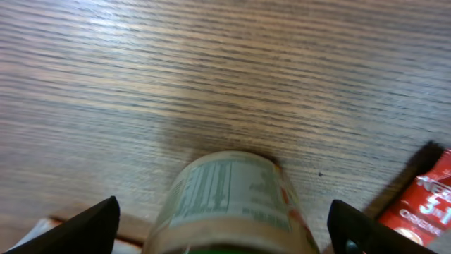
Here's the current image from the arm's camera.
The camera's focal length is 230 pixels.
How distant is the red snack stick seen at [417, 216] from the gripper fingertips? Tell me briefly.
The distance from the fingertips to the red snack stick seen at [417, 216] is 10 cm.
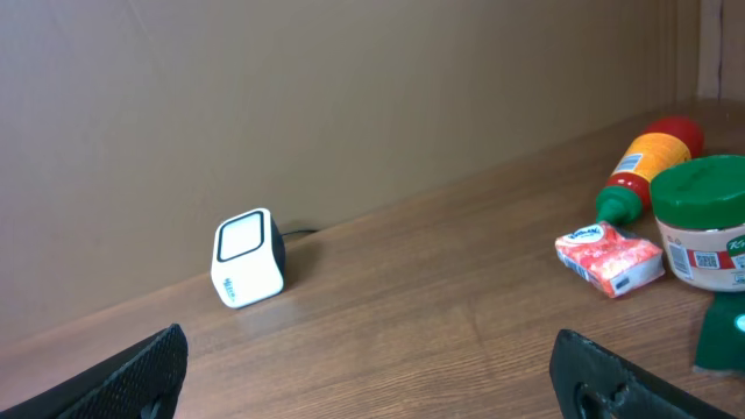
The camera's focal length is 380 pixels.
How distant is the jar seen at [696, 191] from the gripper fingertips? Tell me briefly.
The distance from the fingertips to the jar seen at [696, 191] is 30 cm.
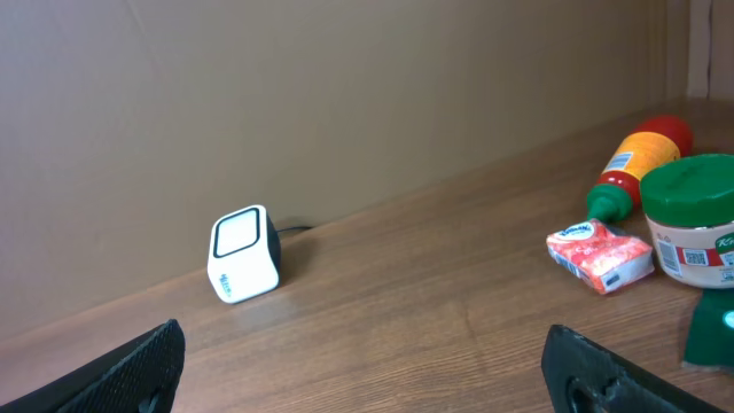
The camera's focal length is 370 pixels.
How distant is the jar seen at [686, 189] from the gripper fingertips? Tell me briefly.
The distance from the fingertips to the jar seen at [686, 189] is 30 cm.
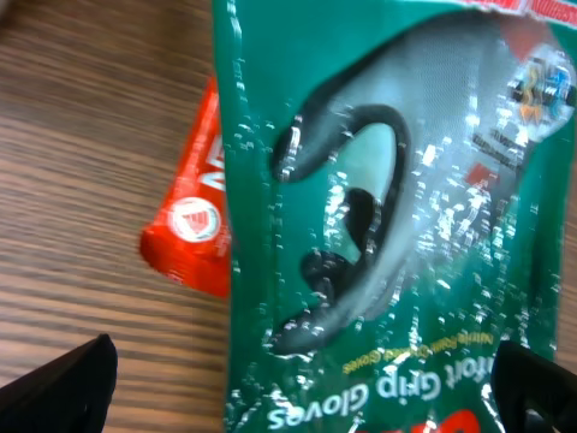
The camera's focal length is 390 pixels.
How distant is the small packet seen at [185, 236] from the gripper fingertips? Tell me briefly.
The distance from the fingertips to the small packet seen at [185, 236] is 5 cm.
